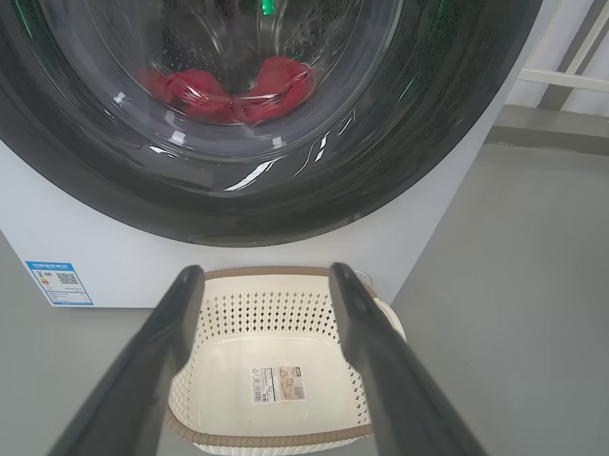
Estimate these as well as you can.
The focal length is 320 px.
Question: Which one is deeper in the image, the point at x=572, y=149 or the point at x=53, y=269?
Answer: From the camera's viewpoint, the farther of the point at x=53, y=269 and the point at x=572, y=149 is the point at x=572, y=149.

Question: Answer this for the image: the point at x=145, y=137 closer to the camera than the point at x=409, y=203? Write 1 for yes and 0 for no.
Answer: 1

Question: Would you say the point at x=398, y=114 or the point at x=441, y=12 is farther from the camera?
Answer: Looking at the point at x=398, y=114 and the point at x=441, y=12, the one further back is the point at x=398, y=114.

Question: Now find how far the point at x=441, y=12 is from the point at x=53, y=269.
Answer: Between the point at x=53, y=269 and the point at x=441, y=12, the distance is 22.3 inches.

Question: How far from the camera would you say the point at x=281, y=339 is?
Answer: Seen from the camera, the point at x=281, y=339 lies at a depth of 22.1 inches.

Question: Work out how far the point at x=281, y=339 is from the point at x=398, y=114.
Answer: The estimated distance from the point at x=398, y=114 to the point at x=281, y=339 is 15.7 inches.

